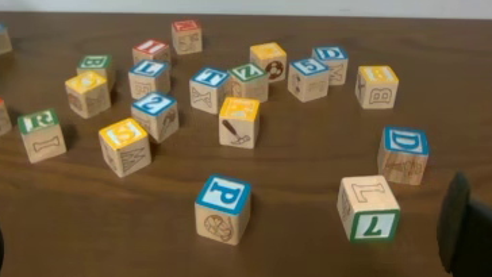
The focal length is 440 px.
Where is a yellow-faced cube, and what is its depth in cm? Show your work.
Position in the image: (126, 146)
Edges: (116, 124), (135, 170)
Apparent size = √((135 − 116)² + (170 − 124)²) = 50 px
Actual size ≈ 4.0 cm
Distance = focal length × actual size / apparent size = 440 × 4.0 / 50 = 35.2 cm
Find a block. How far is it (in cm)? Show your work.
Position in the image: (222, 206)
Edges: (215, 239), (230, 179)
Apparent size = √((230 − 215)² + (239 − 179)²) = 62 px
Actual size ≈ 4.1 cm
Distance = focal length × actual size / apparent size = 440 × 4.1 / 62 = 29.1 cm
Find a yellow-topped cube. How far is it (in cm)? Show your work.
Position in the image: (239, 112)
Edges: (239, 97), (239, 146)
Apparent size = 146 − 97 = 49 px
Actual size ≈ 4.1 cm
Distance = focal length × actual size / apparent size = 440 × 4.1 / 49 = 36.8 cm
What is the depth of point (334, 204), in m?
0.321
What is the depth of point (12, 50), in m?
0.548
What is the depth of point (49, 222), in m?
0.313
